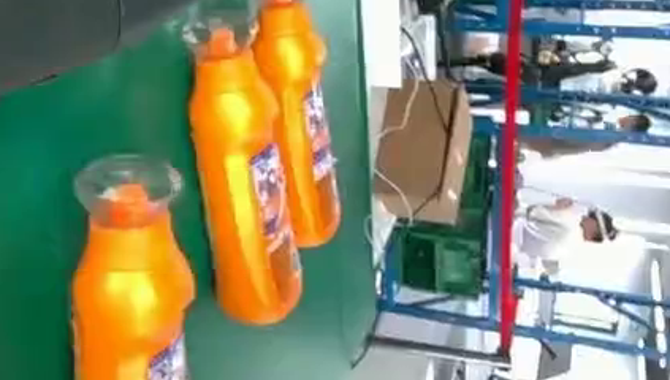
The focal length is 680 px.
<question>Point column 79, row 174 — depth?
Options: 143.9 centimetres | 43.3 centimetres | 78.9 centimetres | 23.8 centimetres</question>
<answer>43.3 centimetres</answer>
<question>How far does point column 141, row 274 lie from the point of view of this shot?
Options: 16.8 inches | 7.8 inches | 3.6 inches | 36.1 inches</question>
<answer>16.8 inches</answer>
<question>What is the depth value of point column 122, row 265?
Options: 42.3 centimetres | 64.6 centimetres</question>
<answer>42.3 centimetres</answer>
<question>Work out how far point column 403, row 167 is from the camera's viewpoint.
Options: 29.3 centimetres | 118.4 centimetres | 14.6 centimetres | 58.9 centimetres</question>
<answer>118.4 centimetres</answer>
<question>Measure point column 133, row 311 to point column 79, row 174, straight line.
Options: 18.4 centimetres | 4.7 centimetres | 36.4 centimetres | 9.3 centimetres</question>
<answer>9.3 centimetres</answer>
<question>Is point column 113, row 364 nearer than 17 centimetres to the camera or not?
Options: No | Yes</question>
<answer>No</answer>
